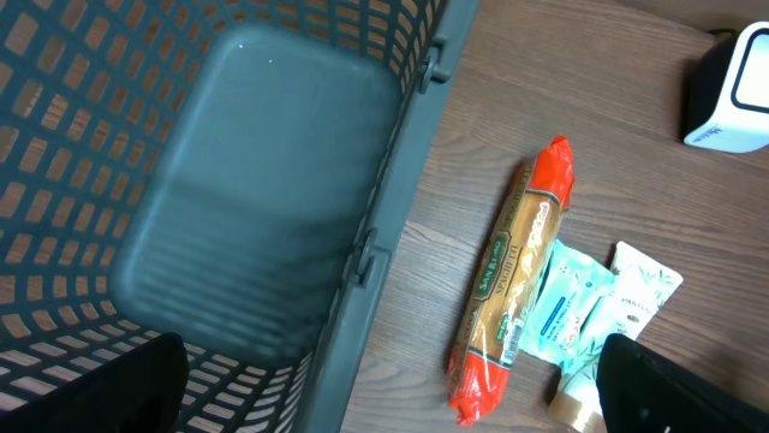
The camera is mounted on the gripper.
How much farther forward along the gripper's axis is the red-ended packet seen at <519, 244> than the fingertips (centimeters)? approximately 28.5 centimeters
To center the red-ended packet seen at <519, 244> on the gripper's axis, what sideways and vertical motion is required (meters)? 0.140 meters to the right and 0.133 meters down
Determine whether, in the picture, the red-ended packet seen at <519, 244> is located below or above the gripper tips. above
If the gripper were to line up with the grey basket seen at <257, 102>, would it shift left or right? left
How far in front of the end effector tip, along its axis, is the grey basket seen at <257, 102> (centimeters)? approximately 38.9 centimeters
